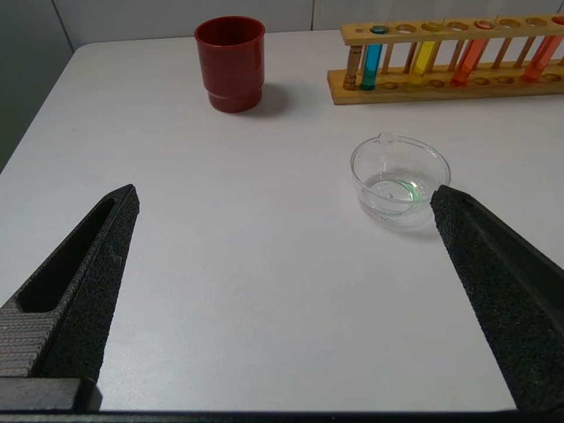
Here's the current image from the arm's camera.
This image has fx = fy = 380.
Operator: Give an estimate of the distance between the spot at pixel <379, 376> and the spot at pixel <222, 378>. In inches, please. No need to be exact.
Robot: approx 4 inches
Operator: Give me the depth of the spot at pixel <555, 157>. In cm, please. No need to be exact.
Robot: 43 centimetres, roughly.
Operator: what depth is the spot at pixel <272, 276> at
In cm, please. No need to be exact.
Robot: Roughly 32 centimetres.
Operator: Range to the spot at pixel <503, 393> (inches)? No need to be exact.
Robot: 11 inches or so.
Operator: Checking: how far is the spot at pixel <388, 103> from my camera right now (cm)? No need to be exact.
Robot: Approximately 49 centimetres.
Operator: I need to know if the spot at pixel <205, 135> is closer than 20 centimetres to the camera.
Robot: No
